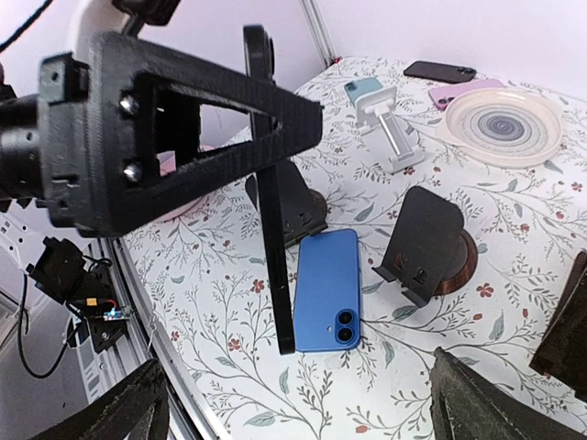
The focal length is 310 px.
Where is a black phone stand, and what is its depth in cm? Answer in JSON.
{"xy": [418, 257], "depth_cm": 27.6}
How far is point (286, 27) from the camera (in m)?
0.692
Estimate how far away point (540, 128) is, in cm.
34.4
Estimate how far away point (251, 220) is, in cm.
45.2
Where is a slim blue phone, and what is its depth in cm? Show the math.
Pixel: (326, 307)
Edges: (296, 290), (359, 290)
Span in the image = 359 - 296 = 63 px
Physical span ≈ 6.9 cm
Distance = focal length × physical span / span in the image = 310 × 6.9 / 63 = 34.0 cm
